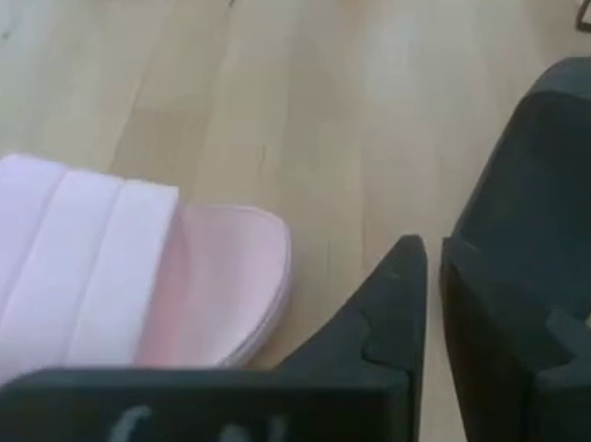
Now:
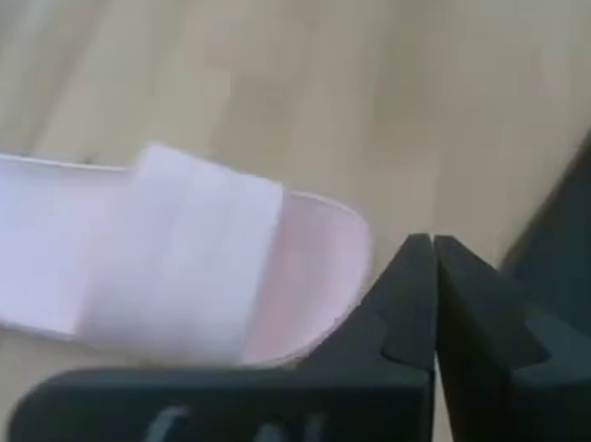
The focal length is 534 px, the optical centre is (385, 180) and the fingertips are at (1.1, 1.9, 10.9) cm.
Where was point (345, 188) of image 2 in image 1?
[265, 197]
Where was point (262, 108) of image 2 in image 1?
[165, 135]
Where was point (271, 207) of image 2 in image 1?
[162, 209]
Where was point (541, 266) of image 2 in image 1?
[486, 234]
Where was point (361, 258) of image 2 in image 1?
[280, 260]
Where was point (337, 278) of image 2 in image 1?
[252, 283]
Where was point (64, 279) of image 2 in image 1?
out of view
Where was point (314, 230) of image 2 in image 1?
[227, 237]
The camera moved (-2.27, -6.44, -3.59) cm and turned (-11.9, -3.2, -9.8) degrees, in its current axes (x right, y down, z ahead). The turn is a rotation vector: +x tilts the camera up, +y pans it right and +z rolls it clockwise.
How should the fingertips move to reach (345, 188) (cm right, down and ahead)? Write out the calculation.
Match in image 1: (265, 197)
Lens distortion: small
Without the rotation = (265, 197) rotated by (11.9, 3.2, 9.8) degrees = (302, 68)
Shift in y = 68 - 188 = -120 px
Pixels from centre = 68 - 180 = -112 px
Depth = (focal length * move down - pixels from centre * move ahead) / shift = (534 * (-6.44) - (-112) * (-3.59)) / (-120) = (-3438.96 - 402.08) / (-120) = -3841.04 / (-120) = 32.0 cm
Right of the camera = (x - centre x) * depth / focal length = (345 - 385) * 32.0 / 534 = -2.4 cm
Down from the camera = (y - centre y) * depth / focal length = (188 - 180) * 32.0 / 534 = 0.5 cm
From the fingertips = (right, down, depth) - fingertips = (-2.4, 0.5, 32.0) - (1.1, 1.9, 10.9) = (-3.5, -1.4, 21.1) cm
Would closing now pinch that exact spot? no
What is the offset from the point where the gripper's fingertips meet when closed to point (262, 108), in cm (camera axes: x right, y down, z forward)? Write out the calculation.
Match in image 1: (165, 135)
Lens distortion: small
Without the rotation = (165, 135) rotated by (11.9, 3.2, 9.8) degrees = (210, -14)
Shift in y = -14 - 108 = -122 px
Pixels from centre = -14 - 180 = -194 px
Depth = (focal length * move down - pixels from centre * move ahead) / shift = (534 * (-6.44) - (-194) * (-3.59)) / (-122) = (-3438.96 - 696.46) / (-122) = -4135.42 / (-122) = 33.9 cm
Right of the camera = (x - centre x) * depth / focal length = (262 - 385) * 33.9 / 534 = -7.8 cm
Down from the camera = (y - centre y) * depth / focal length = (108 - 180) * 33.9 / 534 = -4.6 cm
From the fingertips = (right, down, depth) - fingertips = (-7.8, -4.6, 33.9) - (1.1, 1.9, 10.9) = (-8.9, -6.5, 23.0) cm
Would closing now pinch that exact spot? no
